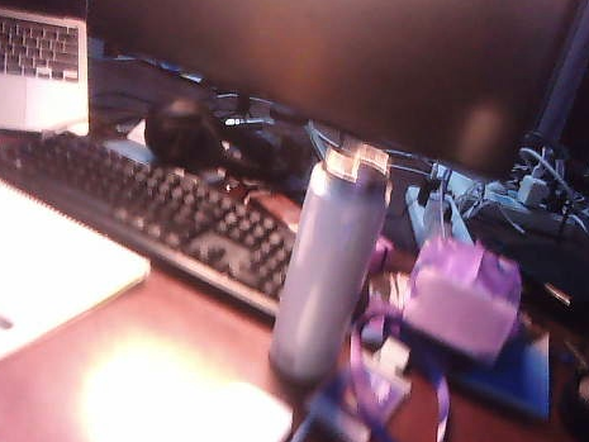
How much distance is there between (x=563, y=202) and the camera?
1029 millimetres

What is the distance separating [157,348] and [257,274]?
0.140 m

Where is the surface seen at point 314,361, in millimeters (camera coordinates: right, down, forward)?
(18, 125, 510)

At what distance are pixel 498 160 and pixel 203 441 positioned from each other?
500 mm

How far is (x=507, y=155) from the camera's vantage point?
712 millimetres

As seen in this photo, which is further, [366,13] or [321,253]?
[366,13]

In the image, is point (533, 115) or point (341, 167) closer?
point (341, 167)

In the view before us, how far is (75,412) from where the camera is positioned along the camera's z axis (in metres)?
0.432

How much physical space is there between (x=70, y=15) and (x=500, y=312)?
803 mm

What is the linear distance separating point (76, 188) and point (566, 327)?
621 mm

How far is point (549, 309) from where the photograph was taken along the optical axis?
0.727m

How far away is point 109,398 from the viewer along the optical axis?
1.482 ft

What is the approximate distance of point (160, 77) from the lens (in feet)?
4.041

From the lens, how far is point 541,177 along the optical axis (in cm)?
101.1

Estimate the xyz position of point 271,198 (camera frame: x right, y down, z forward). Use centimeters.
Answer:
(-3.3, -3.3, 82.0)

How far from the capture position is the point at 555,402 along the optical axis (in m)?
0.567

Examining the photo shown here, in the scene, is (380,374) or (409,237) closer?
(380,374)
